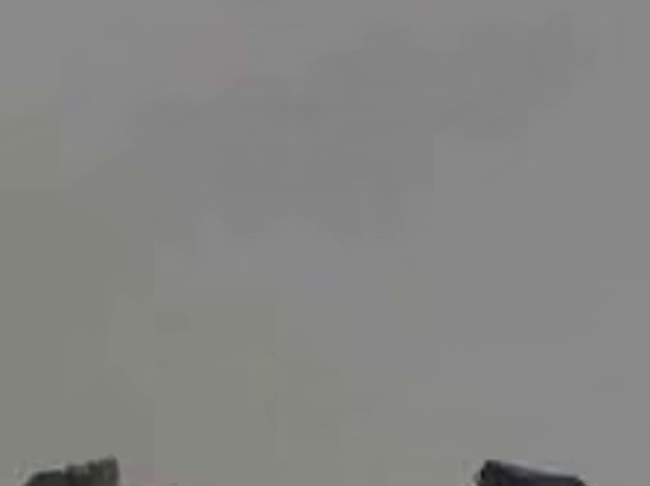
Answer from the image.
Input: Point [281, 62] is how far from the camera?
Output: 0.634 metres
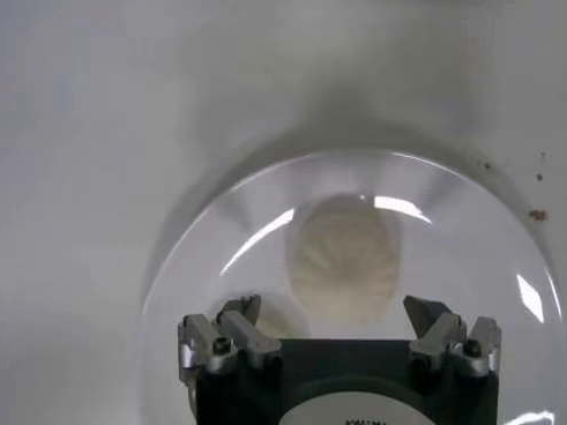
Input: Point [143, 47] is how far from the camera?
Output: 0.282 metres
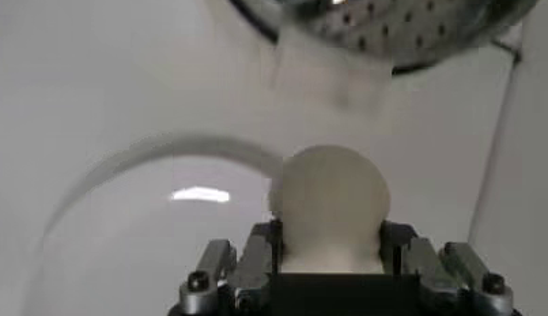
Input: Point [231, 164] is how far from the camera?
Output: 0.474 metres
